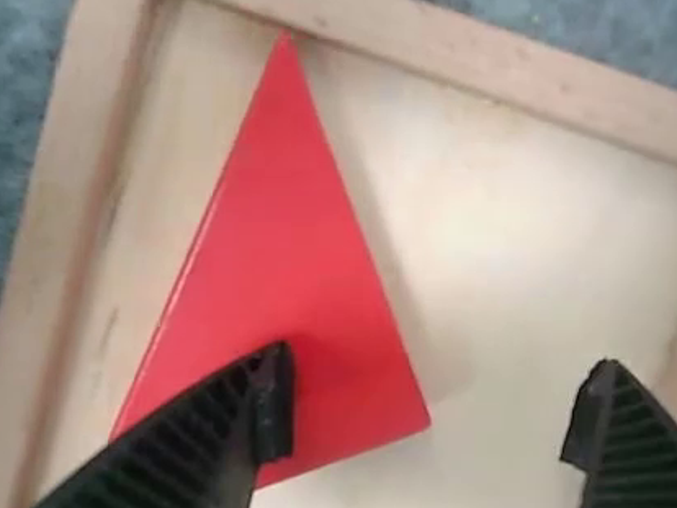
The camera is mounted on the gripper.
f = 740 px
**Question:** Estimate how far from the lens the tray wall at pixel 41,249 is. Give it in cm. Digits only.
**Answer:** 12.6

**Question:** Where along the depth axis is the red triangle at pixel 278,299, counting from the camera? Give it in cm. Digits only.
**Answer:** 12.8

**Question:** I'd like the distance from the camera to point 46,182. Give it in cm. Digits only.
**Answer:** 12.3

**Question:** How far from the camera would you say point 527,142 is? Give it in cm. Digits only.
**Answer:** 12.6

**Question:** Work out how far the tray wall at pixel 41,249 is from point 527,142. Give it in cm. Digits only.
**Answer:** 8.4

**Question:** Find the distance between point 507,155 and the camera. Give it in cm. Digits only.
**Answer:** 12.6

